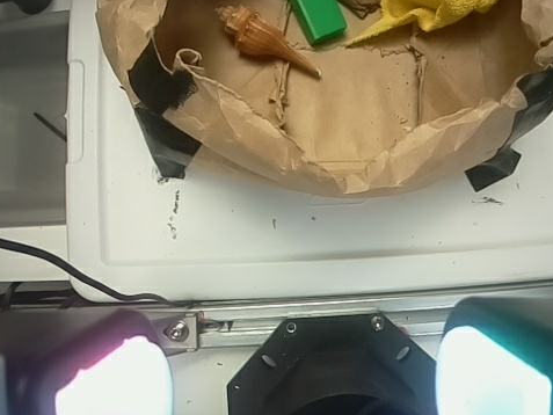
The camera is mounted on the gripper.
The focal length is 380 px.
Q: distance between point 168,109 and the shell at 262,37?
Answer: 11.6 cm
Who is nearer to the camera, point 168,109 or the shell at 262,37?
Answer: Point 168,109
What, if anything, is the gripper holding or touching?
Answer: The gripper does not appear to be holding anything, as the space between its two fingers contains no grasped object.
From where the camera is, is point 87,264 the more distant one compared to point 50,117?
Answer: No
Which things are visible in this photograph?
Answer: The photograph shows a brown paper bag with black tape, a seashell, a green block, a yellow cloth-like item, a white plastic surface, a black cable, a metal rail and parts of a gripper.
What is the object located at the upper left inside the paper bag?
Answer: It is an orange-brown spiral seashell with a long, pointed end.
